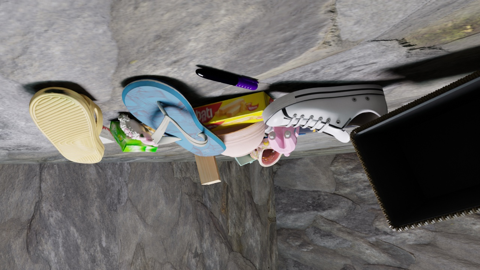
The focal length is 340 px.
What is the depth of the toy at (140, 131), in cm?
82.7
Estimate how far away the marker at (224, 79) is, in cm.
54.0
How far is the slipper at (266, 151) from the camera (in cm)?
106.0
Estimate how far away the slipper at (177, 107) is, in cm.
64.9
